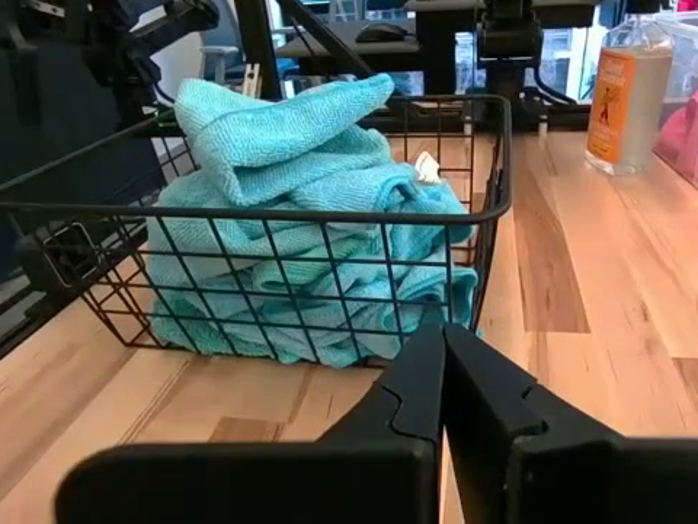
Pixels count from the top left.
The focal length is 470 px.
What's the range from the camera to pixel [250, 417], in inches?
approx. 11.1 inches
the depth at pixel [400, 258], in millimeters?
approx. 254 millimeters
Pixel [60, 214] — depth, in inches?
approx. 10.6 inches
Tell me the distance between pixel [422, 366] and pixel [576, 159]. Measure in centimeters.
approx. 57.7 centimeters
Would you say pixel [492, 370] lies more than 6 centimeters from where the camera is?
yes
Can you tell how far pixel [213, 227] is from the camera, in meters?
approx. 0.243 meters
